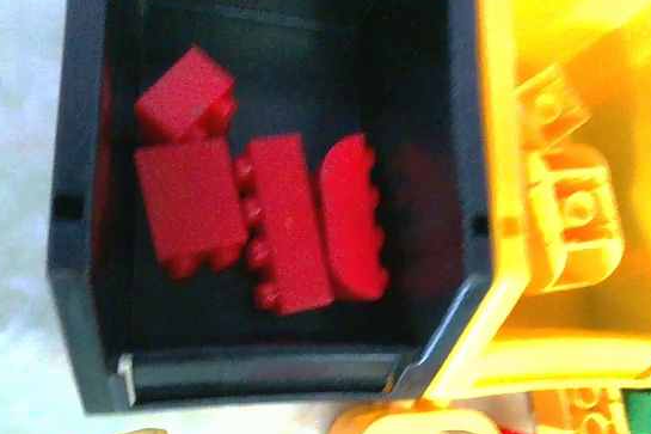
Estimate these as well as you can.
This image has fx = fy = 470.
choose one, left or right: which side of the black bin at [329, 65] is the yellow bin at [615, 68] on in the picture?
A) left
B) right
B)
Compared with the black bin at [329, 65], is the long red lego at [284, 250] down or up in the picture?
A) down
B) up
A)
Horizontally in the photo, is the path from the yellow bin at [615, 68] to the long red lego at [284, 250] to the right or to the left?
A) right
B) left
B)
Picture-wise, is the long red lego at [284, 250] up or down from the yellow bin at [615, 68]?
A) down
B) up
A)
